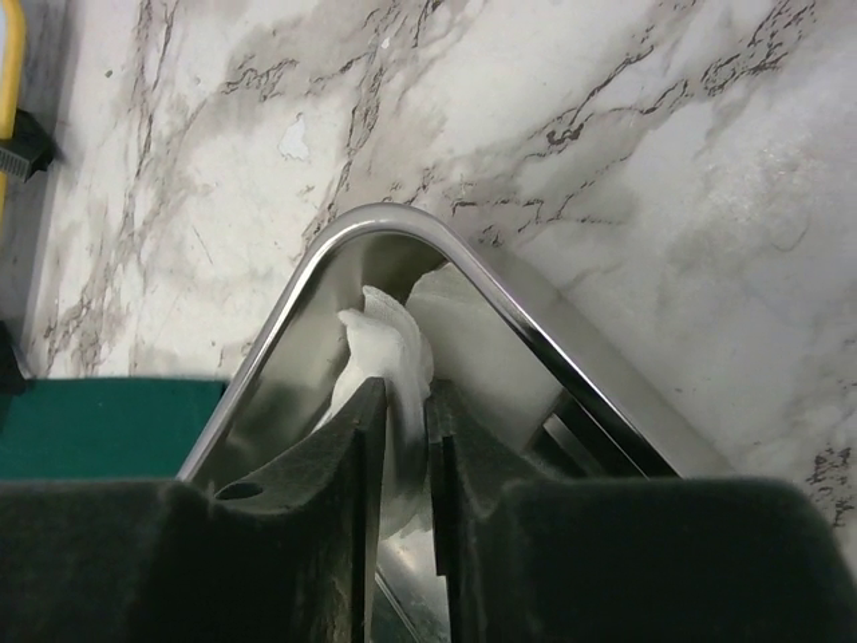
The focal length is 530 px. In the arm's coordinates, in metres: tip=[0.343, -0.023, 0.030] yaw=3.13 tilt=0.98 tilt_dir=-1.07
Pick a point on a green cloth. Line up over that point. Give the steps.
Green cloth: at (70, 429)
Going straight down, the gripper lands at: (406, 388)
Offset right in the image ≈ -0.258 m
Offset up in the image ≈ -0.055 m
Image right, in the arm's axes = (cos(yaw), sin(yaw)) = (cos(3.13), sin(3.13)) = (-1.000, 0.012)
Image up, in the arm's axes = (-sin(yaw), cos(yaw)) = (-0.012, -1.000)
Move = offset right × image right + offset up × image up = -0.258 × (-1.000, 0.012) + (-0.055) × (-0.012, -1.000) = (0.259, 0.052) m
Goal = tip + move = (0.343, -0.023) + (0.259, 0.052) = (0.602, 0.029) m
Distance to move = √(0.259² + 0.052²) = 0.264 m
Lined up before moving (within 0.02 m)? 0.264 ≥ 0.02, so no
